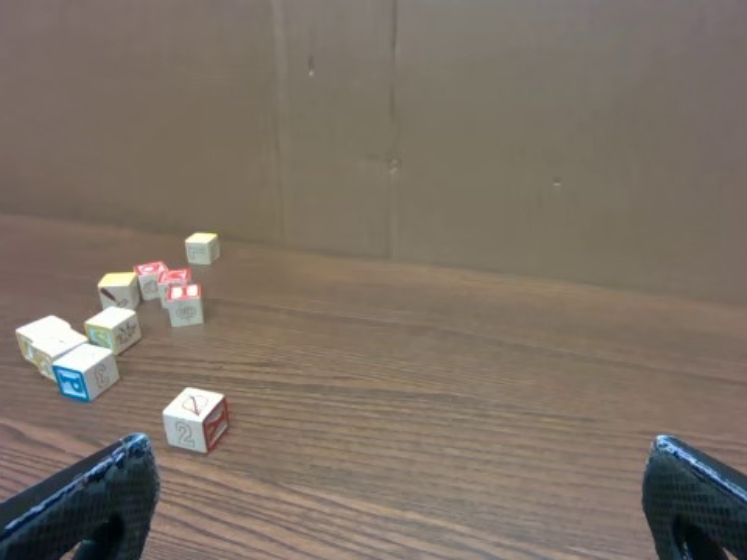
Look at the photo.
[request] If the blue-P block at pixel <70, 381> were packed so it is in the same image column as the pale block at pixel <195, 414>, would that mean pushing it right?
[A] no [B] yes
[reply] [B] yes
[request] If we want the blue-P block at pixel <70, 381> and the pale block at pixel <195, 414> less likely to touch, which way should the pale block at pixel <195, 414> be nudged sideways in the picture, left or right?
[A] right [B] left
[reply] [A] right
